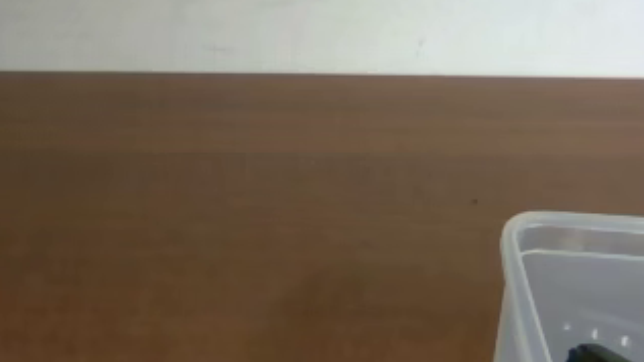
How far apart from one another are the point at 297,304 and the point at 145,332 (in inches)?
3.25

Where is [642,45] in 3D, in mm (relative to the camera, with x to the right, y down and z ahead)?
(297, -127, 641)

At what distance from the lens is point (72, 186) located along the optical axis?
17.48 inches

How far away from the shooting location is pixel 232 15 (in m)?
0.599

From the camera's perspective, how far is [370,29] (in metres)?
0.615

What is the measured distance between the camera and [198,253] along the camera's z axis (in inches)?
15.49

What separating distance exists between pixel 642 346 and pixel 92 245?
293mm

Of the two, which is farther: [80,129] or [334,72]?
[334,72]

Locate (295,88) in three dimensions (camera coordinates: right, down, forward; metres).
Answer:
(-0.026, -0.085, 0.604)

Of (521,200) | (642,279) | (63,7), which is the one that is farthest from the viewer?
(63,7)

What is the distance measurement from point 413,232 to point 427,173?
0.246ft

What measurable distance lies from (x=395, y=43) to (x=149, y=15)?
231mm

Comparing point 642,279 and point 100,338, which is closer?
point 642,279

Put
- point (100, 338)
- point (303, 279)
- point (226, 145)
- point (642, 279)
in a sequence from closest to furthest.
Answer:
point (642, 279) → point (100, 338) → point (303, 279) → point (226, 145)

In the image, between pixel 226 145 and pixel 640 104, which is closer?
pixel 226 145

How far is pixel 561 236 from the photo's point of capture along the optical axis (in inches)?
10.69

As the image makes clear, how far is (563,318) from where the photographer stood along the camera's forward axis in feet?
0.961

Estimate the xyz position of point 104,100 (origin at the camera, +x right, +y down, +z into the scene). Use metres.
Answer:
(-0.191, -0.070, 0.559)

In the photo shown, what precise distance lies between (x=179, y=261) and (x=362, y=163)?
16.9 centimetres

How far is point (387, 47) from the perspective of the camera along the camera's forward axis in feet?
2.052

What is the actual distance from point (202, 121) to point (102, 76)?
5.40 inches

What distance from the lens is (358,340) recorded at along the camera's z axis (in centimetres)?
34.5

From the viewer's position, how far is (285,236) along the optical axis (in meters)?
0.413
